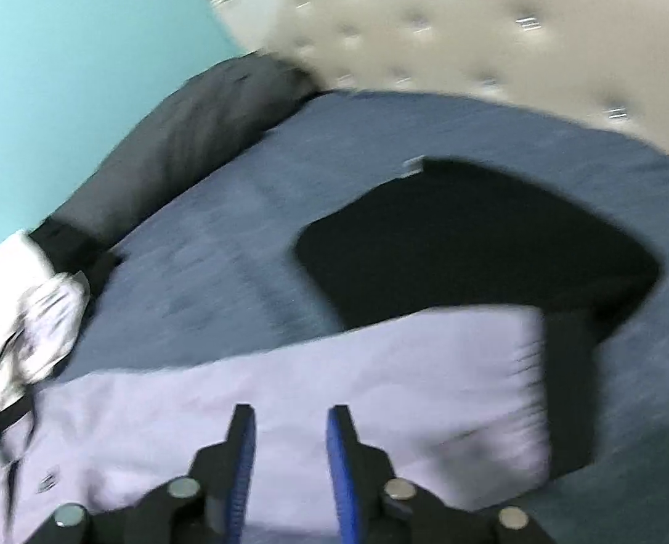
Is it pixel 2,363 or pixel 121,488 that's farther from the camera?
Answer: Pixel 2,363.
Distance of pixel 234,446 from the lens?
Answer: 9.0 centimetres.
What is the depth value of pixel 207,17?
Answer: 99.9 centimetres.
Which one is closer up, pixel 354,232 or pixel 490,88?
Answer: Pixel 354,232.
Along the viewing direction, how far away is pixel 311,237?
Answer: 43.2 centimetres.
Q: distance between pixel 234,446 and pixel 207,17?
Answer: 133.3 centimetres.
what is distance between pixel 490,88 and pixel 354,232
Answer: 32.9 centimetres.
